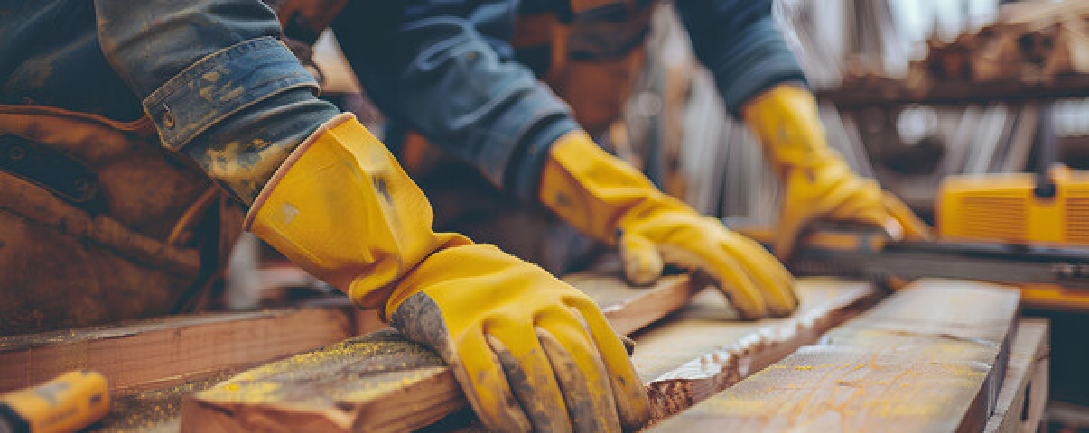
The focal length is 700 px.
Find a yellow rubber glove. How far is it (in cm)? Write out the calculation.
Position in the image: (658, 228)
Edges: (546, 163), (795, 305)
Apparent size = √((795 - 546)² + (305 - 163)²) = 287 px
Real size ≈ 27.0 cm
Depth = focal length × real size / apparent size = 700 × 27.0 / 287 = 65.9 cm
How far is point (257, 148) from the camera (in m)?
0.426
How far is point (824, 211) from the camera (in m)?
0.901
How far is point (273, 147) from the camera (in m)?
0.424
